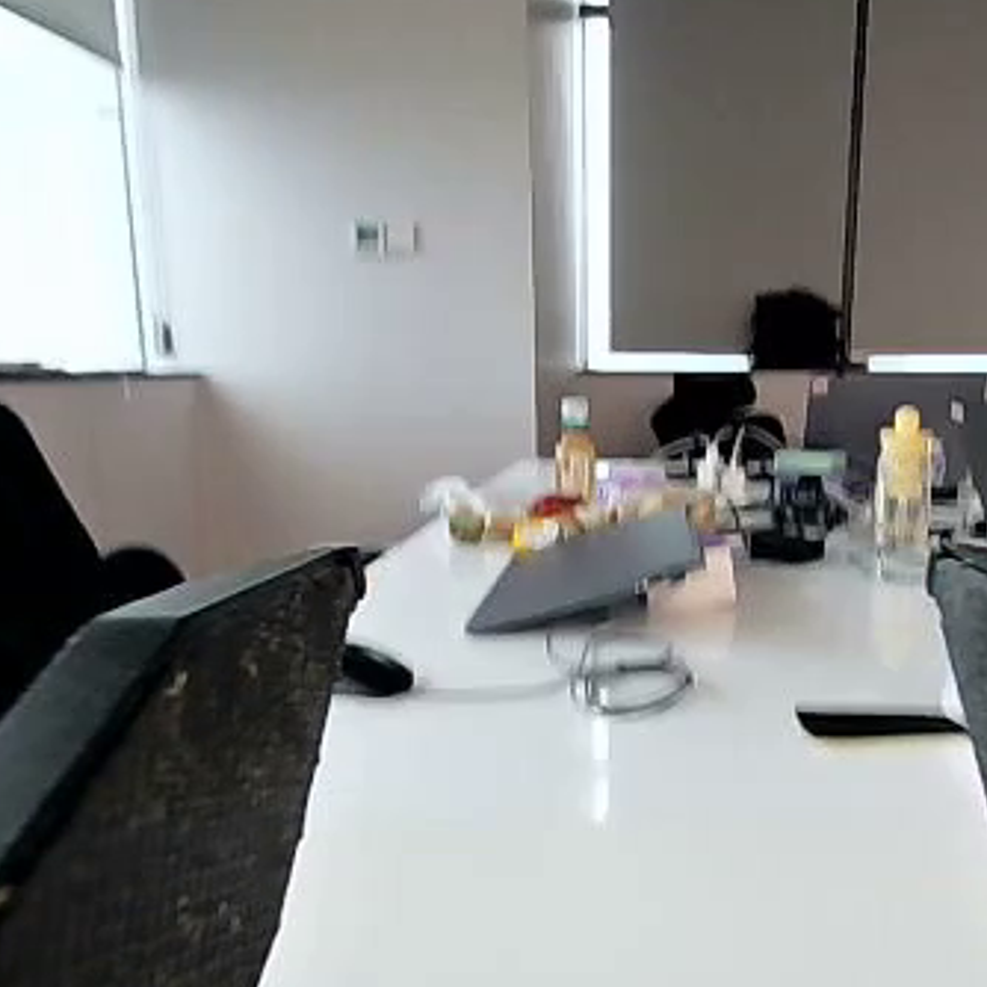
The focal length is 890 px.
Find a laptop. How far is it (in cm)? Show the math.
Pixel: (580, 577)
Edges: (477, 608), (698, 543)
Span in the image = sqrt((698 - 477)^2 + (608 - 543)^2) = 230 px
Real span ≈ 23.2 cm
Distance from the camera = focal length * real span / span in the image = 890 * 23.2 / 230 = 89.8 cm
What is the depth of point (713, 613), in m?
0.914
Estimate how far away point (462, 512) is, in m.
1.267
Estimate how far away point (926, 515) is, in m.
1.258
